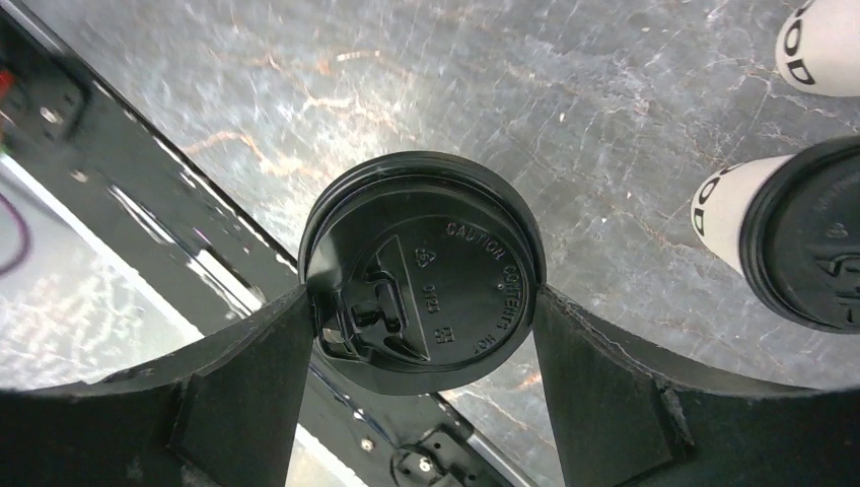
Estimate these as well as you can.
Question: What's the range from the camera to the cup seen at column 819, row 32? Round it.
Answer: 0.23 metres

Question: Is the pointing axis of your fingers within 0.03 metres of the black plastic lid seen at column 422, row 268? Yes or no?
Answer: yes

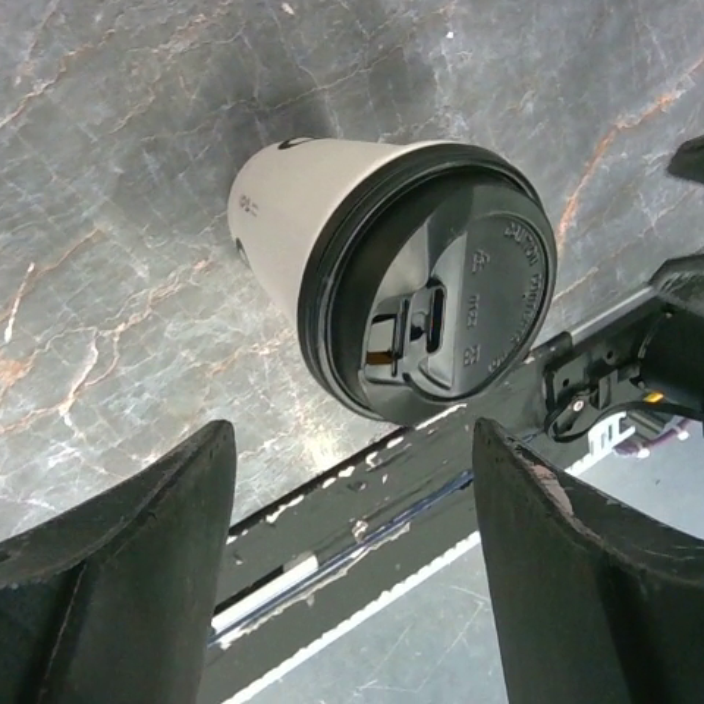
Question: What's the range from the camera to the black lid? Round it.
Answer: 0.17 metres

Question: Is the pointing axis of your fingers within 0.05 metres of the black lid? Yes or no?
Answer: yes

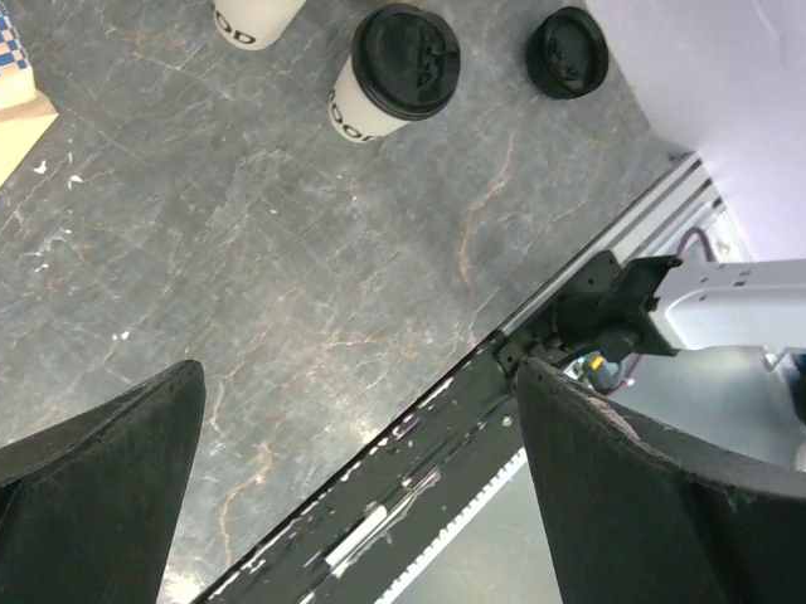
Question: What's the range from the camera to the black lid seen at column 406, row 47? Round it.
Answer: 0.41 metres

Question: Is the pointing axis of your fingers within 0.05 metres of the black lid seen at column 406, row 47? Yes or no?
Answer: no

